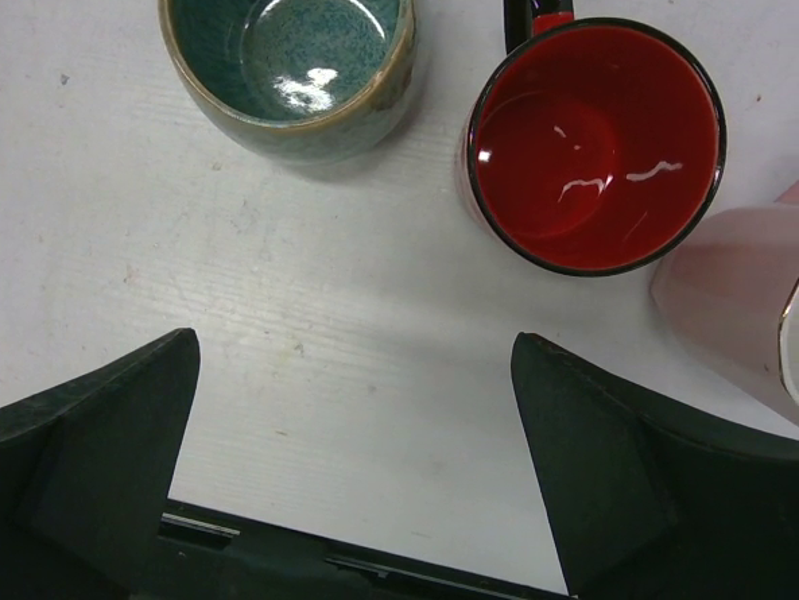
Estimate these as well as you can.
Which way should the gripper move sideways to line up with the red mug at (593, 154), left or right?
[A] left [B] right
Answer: [B]
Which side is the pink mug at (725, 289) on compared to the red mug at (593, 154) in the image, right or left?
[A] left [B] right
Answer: [B]
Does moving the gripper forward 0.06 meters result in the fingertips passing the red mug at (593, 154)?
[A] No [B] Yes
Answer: [A]
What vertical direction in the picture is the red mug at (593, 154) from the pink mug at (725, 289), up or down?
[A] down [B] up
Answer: [B]
